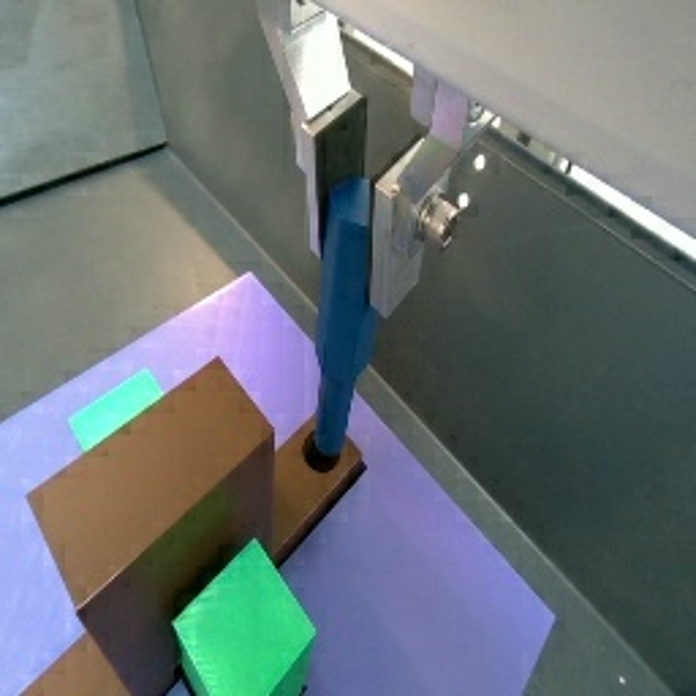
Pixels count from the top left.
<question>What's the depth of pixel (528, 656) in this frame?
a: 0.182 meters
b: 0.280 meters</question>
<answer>a</answer>
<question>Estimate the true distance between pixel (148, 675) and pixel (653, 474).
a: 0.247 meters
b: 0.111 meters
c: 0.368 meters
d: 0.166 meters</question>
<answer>a</answer>
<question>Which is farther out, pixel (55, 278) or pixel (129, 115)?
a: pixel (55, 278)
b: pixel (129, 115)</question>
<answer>b</answer>
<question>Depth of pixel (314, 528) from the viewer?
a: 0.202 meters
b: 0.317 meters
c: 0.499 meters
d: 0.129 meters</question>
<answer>a</answer>
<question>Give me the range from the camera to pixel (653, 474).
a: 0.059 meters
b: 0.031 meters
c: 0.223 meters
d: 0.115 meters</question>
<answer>c</answer>
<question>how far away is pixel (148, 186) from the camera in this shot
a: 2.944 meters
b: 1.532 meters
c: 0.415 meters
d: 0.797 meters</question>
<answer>c</answer>
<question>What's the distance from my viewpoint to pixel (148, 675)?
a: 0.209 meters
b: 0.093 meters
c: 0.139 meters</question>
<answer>c</answer>
